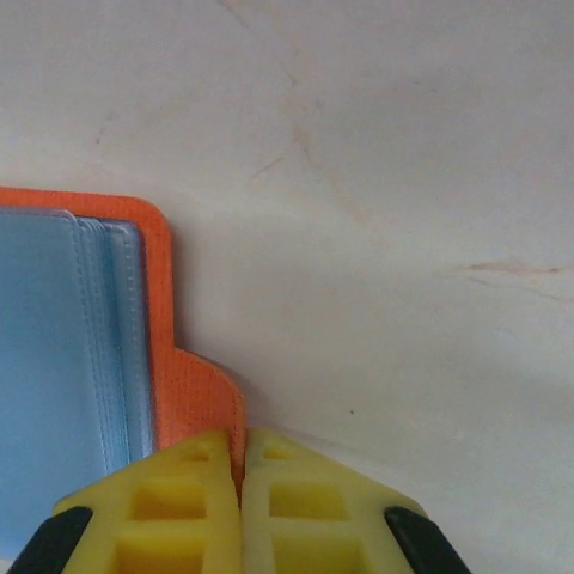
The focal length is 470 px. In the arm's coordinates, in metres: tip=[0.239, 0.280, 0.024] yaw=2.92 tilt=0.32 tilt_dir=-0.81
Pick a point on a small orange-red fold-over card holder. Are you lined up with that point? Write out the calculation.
Small orange-red fold-over card holder: pixel (6, 359)
Going straight down, the gripper lands at: (251, 424)
Error right in the image: about -0.053 m
Error up in the image: about 0.014 m
Image right, in the arm's axes = (cos(yaw), sin(yaw)) = (cos(2.92), sin(2.92)) = (-0.976, 0.220)
Image up, in the arm's axes = (-sin(yaw), cos(yaw)) = (-0.220, -0.976)
Move = error right * image right + error up * image up = -0.053 * (-0.976, 0.220) + 0.014 * (-0.220, -0.976) = (0.049, -0.025) m
Goal = tip + move = (0.239, 0.280) + (0.049, -0.025) = (0.288, 0.255) m
Distance to move = sqrt(0.049^2 + (-0.025)^2) = 0.055 m
Lined up (within 0.02 m)? 0.055 >= 0.02, so no
